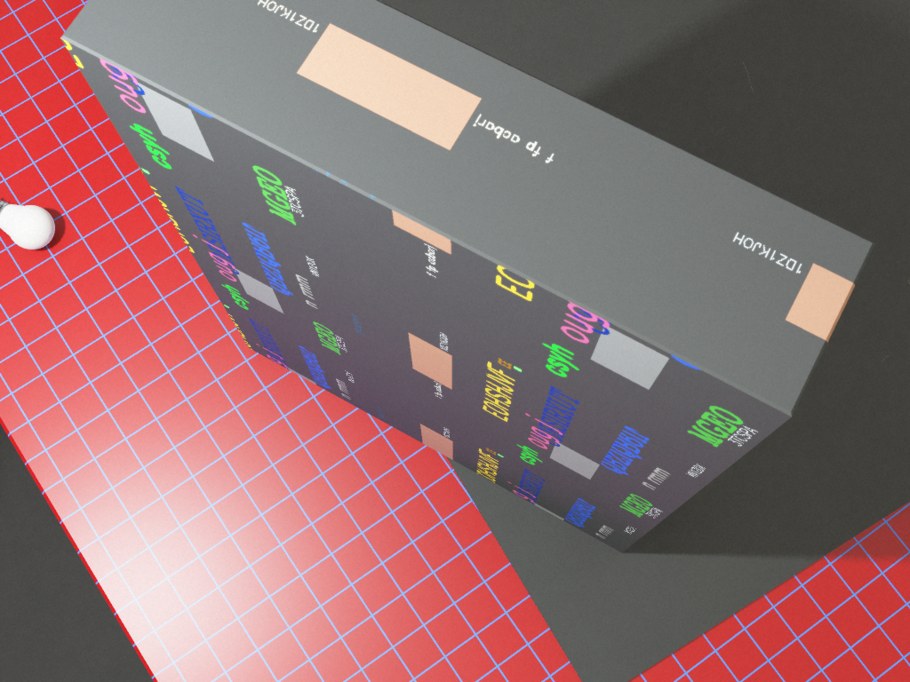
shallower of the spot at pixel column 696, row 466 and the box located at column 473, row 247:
the box located at column 473, row 247
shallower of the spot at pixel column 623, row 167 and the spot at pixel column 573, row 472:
the spot at pixel column 623, row 167
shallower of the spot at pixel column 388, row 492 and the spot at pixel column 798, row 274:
the spot at pixel column 798, row 274
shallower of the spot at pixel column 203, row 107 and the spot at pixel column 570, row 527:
the spot at pixel column 203, row 107
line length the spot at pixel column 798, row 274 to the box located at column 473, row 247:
8.2 cm
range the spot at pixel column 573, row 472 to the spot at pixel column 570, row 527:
11.4 cm
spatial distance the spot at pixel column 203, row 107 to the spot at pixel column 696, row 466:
18.4 cm
